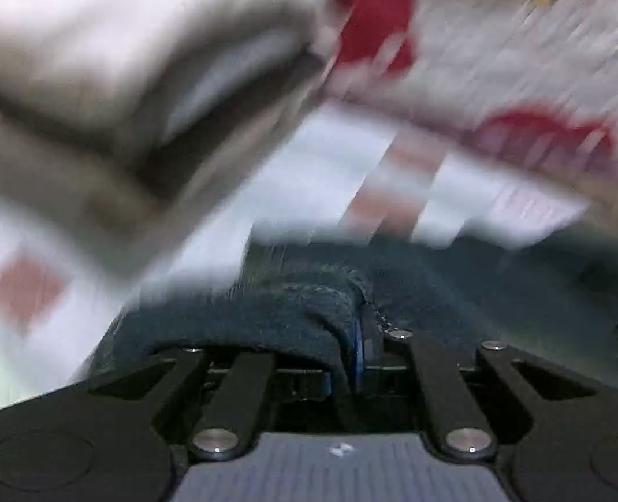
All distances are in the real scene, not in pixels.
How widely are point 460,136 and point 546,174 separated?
0.13 metres

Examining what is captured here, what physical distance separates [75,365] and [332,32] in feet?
1.57

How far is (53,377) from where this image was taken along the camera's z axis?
22.2 centimetres

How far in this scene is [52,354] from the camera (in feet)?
0.77

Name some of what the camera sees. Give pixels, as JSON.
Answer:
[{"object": "dark garment", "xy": [289, 315]}]

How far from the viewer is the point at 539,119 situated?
0.47 m

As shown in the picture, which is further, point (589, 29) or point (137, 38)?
point (589, 29)

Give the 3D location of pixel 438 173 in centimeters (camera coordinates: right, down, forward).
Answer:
(15.1, -8.9, 47.9)

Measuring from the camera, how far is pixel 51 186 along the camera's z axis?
1.131 feet

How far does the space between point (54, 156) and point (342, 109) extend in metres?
0.38

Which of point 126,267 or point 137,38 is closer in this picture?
point 137,38

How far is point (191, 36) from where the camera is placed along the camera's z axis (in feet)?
0.82

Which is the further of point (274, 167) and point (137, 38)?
point (274, 167)

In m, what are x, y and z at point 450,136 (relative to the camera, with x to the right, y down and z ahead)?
(0.186, -0.149, 0.529)

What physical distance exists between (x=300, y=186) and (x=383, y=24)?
247 mm

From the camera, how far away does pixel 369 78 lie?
52.4 cm

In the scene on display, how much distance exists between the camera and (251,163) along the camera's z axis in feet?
1.40

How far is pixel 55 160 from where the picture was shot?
0.30 metres
